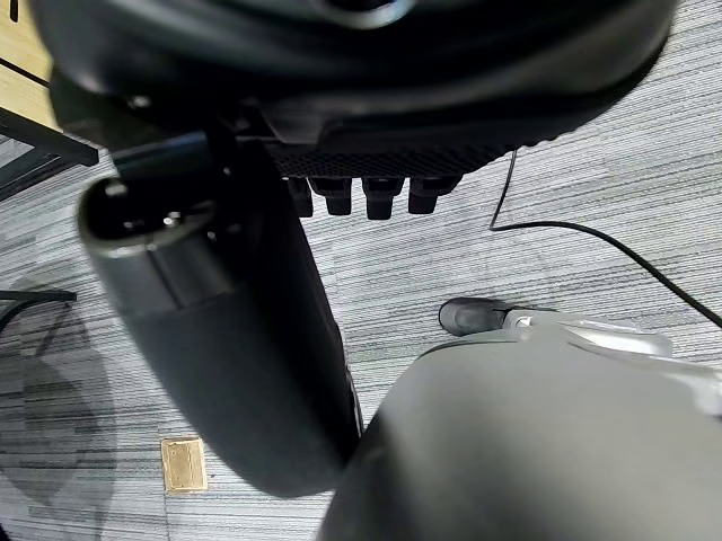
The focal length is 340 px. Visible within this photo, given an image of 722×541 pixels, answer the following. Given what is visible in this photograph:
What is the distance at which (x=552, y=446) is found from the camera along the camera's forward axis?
0.089 m

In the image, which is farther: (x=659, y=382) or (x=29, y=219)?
(x=29, y=219)

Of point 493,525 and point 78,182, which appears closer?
point 493,525

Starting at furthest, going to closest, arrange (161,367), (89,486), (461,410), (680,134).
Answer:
(89,486) → (680,134) → (461,410) → (161,367)

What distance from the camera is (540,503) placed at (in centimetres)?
7.4

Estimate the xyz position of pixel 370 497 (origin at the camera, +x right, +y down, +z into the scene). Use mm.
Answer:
(3, 50, 78)

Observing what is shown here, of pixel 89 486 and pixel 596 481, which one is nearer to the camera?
pixel 596 481

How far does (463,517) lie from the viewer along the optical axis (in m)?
0.072

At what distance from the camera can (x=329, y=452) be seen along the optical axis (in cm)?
8.4

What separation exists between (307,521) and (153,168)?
77.1 cm

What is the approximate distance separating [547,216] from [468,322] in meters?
0.228

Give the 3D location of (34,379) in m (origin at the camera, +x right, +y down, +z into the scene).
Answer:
(-0.884, 0.265, 0.913)

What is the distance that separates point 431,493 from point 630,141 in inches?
27.73

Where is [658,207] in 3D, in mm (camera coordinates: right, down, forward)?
(479, -119, 540)

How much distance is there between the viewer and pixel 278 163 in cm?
7.2

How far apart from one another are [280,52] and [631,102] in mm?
742

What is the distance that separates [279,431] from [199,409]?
0.057ft

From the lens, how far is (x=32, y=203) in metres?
0.987

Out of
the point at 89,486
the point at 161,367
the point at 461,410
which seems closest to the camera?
the point at 161,367

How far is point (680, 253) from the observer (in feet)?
1.726

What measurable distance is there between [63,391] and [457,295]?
3.319ft

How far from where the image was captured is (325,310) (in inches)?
3.02

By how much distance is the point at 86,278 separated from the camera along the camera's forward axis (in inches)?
34.76
